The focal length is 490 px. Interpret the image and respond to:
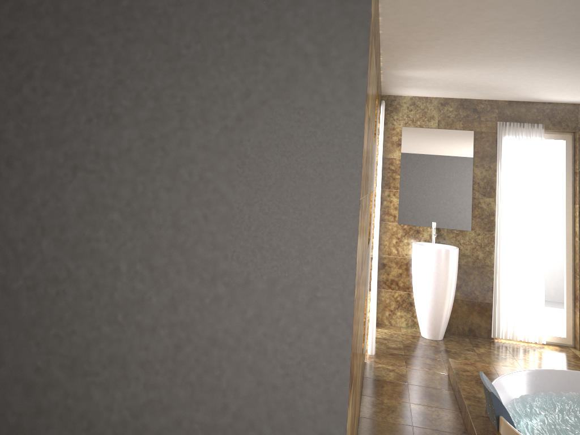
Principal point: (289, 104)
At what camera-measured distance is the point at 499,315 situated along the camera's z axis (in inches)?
197

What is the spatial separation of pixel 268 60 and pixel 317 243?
0.72 metres

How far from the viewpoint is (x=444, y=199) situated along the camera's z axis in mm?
5326

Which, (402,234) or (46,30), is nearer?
(46,30)

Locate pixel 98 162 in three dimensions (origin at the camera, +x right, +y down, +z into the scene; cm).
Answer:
(-78, 23, 199)

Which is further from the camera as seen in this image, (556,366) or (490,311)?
(490,311)

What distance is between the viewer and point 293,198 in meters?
1.82

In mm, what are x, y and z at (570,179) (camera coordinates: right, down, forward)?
(2995, 794, 5224)

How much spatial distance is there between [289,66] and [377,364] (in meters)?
3.25

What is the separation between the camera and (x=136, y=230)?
1918mm

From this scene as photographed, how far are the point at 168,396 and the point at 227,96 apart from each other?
3.70ft

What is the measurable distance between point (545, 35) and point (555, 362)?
3.21m

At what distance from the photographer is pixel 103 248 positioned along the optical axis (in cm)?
193

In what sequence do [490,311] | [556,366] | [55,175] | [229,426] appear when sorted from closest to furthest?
[229,426], [55,175], [556,366], [490,311]

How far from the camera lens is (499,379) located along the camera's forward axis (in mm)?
3423

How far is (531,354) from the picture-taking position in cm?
464

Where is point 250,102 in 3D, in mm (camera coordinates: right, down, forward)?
(-156, -8, 1913)

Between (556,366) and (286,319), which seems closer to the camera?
(286,319)

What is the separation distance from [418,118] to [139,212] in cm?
414

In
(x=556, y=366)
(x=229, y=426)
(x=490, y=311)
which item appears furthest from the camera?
(x=490, y=311)

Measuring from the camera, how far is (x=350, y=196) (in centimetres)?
179

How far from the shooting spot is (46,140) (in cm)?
205

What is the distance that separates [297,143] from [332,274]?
492 millimetres
